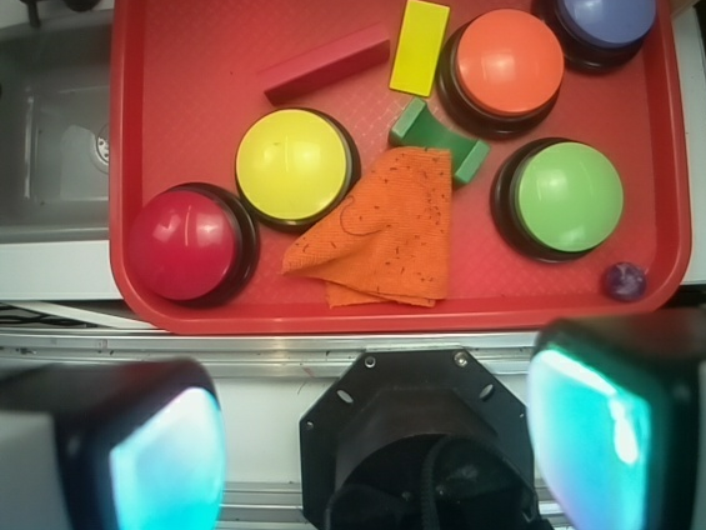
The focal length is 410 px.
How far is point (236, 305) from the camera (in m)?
0.285
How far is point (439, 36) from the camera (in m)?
0.278
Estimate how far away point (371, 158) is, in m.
0.290
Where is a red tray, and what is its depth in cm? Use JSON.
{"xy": [163, 45], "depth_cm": 29.0}
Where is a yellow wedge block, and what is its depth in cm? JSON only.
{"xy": [417, 45], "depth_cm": 28.0}
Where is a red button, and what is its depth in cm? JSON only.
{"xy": [189, 244], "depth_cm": 25.5}
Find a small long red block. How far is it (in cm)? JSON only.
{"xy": [326, 64], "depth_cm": 26.5}
